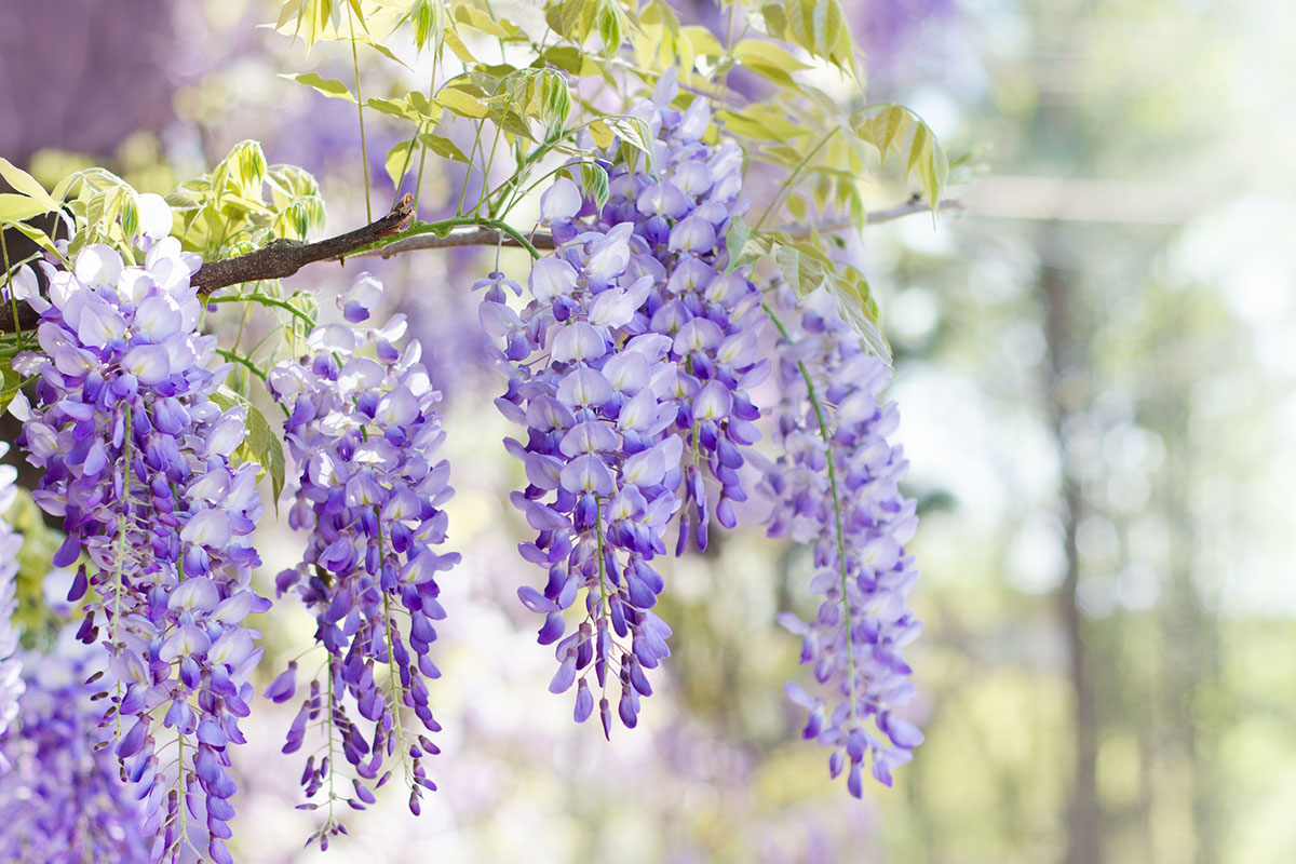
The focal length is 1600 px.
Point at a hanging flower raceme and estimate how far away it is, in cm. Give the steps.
Position in the image: (367, 545)
Edge pixels: (343, 829), (363, 278)
Size in the image = √((363 - 343)² + (829 - 278)²) = 551 px
Real size ≈ 19.5 cm
Distance from the camera = focal length × real size / size in the image = 1600 × 19.5 / 551 = 56.6 cm
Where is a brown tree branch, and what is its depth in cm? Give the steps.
Position in the image: (549, 241)
Edge pixels: (351, 257), (958, 205)
Size in the image = √((958 - 351)² + (257 - 205)²) = 609 px
Real size ≈ 23.3 cm
Distance from the camera = focal length × real size / size in the image = 1600 × 23.3 / 609 = 61.2 cm
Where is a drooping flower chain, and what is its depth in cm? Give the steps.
Position in the image: (648, 361)
Edge pixels: (607, 728), (669, 80)
Size in the image = √((669 - 607)² + (728 - 80)²) = 651 px
Real size ≈ 22.8 cm
Distance from the camera = focal length × real size / size in the image = 1600 × 22.8 / 651 = 56.0 cm
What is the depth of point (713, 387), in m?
0.568
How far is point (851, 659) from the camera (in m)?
0.655
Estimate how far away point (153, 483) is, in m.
0.522
